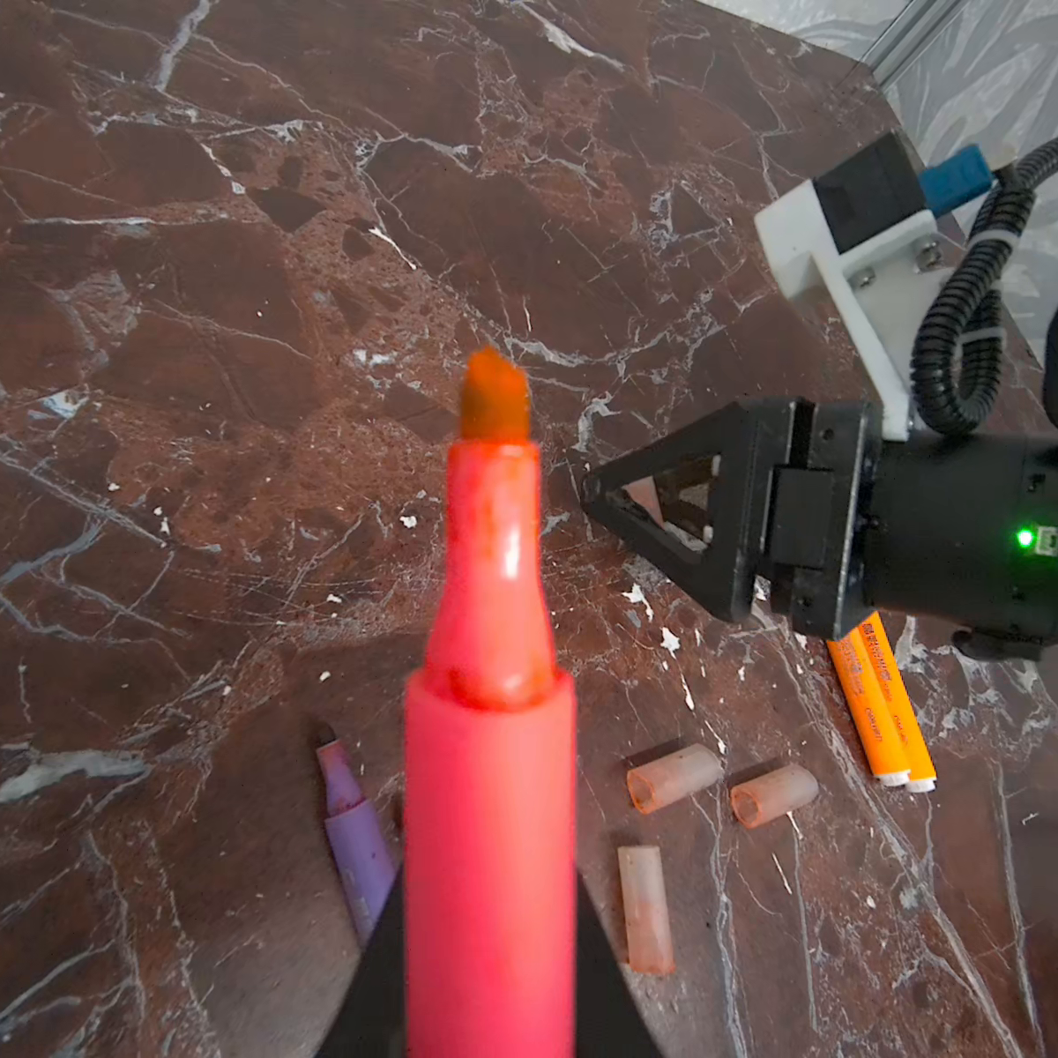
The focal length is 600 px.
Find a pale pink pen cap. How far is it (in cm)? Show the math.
Position in the image: (674, 777)
Edge pixels: (630, 795), (720, 759)
Apparent size = sqrt((720 - 630)^2 + (795 - 759)^2) = 97 px
Actual size ≈ 3.9 cm
Distance = focal length * actual size / apparent size = 600 * 3.9 / 97 = 24.1 cm
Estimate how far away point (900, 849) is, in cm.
27.8
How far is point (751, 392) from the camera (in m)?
0.356
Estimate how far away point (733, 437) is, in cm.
19.0
